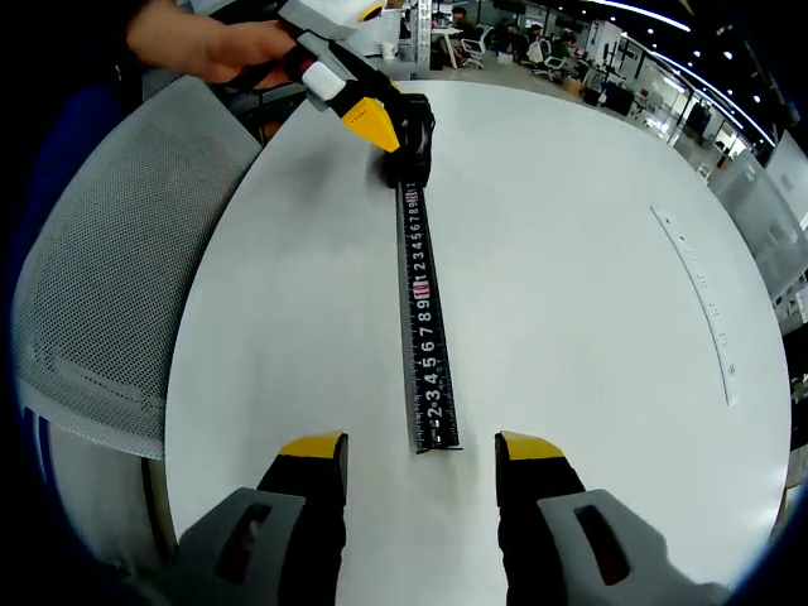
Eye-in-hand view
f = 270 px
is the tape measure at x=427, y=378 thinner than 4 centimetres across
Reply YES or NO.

YES

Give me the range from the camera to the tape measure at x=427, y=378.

Somewhere near 14.9 centimetres.

